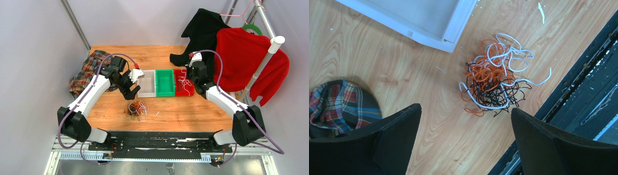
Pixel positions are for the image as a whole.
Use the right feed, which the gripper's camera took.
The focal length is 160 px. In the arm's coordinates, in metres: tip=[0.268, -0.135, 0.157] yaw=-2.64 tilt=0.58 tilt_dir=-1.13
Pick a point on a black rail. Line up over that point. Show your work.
Black rail: at (586, 73)
Going straight down, the gripper lands at: (463, 75)
Offset right in the image ≈ 0.241 m
Offset up in the image ≈ 0.005 m
Image right, in the arm's axes = (cos(yaw), sin(yaw)) = (cos(-2.64), sin(-2.64)) = (-0.877, -0.481)
Image up, in the arm's axes = (-sin(yaw), cos(yaw)) = (0.481, -0.877)
Move = offset right · image right + offset up · image up = 0.241 · (-0.877, -0.481) + 0.005 · (0.481, -0.877) = (-0.209, -0.120) m
Target = tip + move = (0.268, -0.135) + (-0.209, -0.120) = (0.059, -0.255) m
Distance to move = √((-0.209)² + (-0.120)²) = 0.241 m
Already lined up (within 0.02 m)? 0.241 ≥ 0.02, so no
